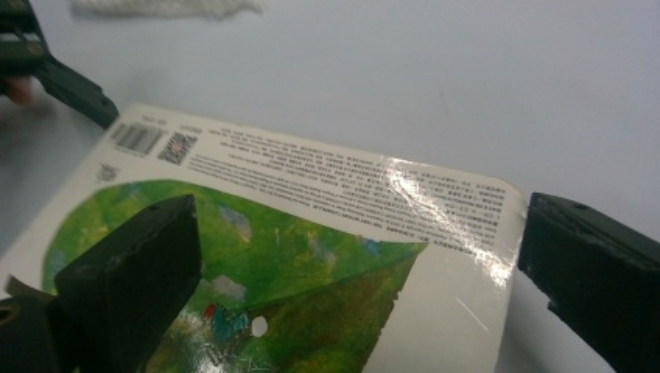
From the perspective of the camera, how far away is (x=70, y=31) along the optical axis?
26.1 centimetres

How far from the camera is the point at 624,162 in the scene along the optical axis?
0.421ft

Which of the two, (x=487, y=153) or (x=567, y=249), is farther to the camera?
(x=487, y=153)

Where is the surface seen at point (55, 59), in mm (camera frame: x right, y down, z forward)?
(-133, -62, 164)

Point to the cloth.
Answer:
[167, 5]

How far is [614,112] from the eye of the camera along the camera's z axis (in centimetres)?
13.9

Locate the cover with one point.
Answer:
[327, 233]

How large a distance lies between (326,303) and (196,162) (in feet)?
0.267

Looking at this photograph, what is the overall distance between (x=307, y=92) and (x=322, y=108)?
0.050 feet

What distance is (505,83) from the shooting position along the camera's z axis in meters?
0.157

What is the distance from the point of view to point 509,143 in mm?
141

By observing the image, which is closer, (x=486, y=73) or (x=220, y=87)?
(x=486, y=73)

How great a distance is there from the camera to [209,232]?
0.371 ft

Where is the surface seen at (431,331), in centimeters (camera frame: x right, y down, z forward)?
(2.6, 3.7, 8.6)

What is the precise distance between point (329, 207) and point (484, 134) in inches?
3.22

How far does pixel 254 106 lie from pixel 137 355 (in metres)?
0.139

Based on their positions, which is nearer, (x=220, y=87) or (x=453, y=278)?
(x=453, y=278)

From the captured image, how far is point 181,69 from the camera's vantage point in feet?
0.686

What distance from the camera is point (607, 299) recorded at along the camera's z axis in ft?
0.206
